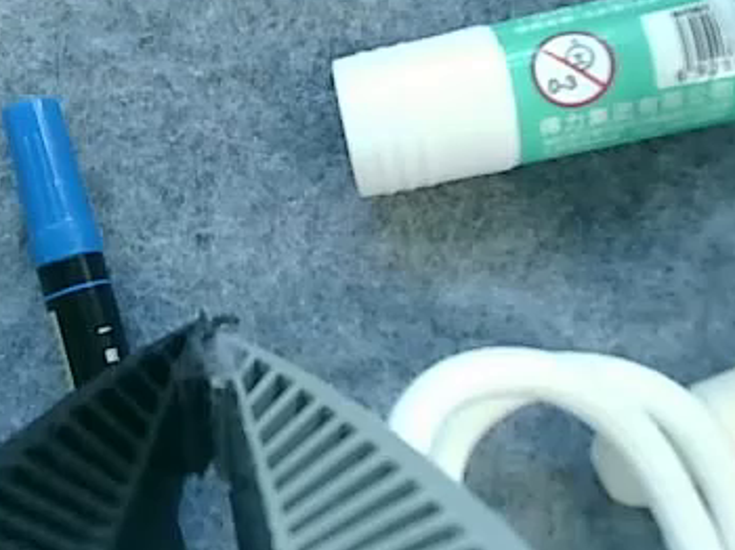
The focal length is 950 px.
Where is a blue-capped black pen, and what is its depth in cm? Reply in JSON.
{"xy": [61, 229], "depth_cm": 13.4}
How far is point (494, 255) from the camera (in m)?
0.133
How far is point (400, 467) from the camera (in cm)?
9.5
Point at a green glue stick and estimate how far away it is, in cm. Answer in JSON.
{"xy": [626, 68], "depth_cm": 11.8}
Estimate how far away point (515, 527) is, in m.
0.128
